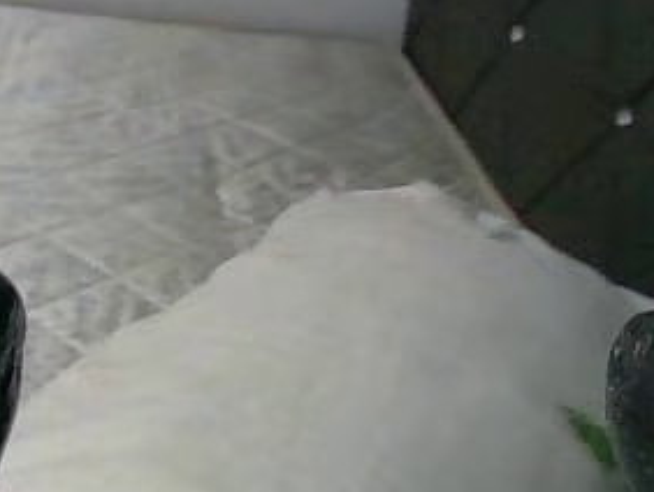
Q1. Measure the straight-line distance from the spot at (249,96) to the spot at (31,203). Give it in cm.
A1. 41.2

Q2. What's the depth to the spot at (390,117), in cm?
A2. 125.9

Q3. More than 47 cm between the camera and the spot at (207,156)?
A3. Yes

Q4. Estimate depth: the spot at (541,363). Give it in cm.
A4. 54.8

